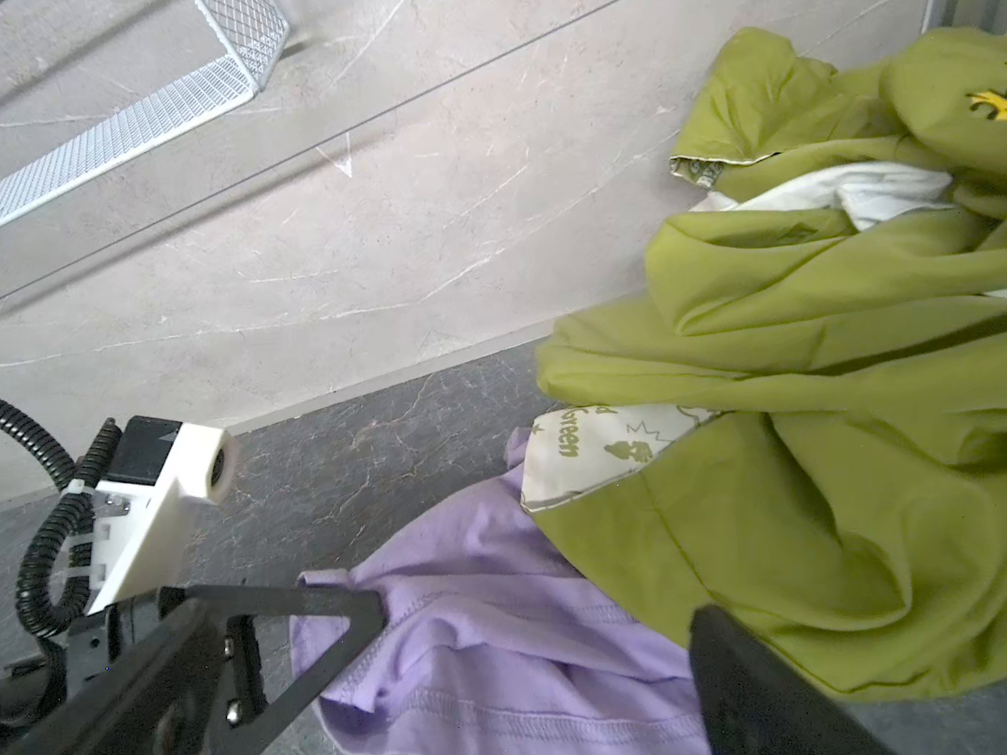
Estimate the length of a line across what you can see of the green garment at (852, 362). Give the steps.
Physical size ≈ 36.1 cm
Edges: (852, 72), (852, 697)
Size in pixels = 697 − 72 = 625 px
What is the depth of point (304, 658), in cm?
20.8
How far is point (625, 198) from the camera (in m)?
0.424
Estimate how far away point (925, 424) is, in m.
0.203
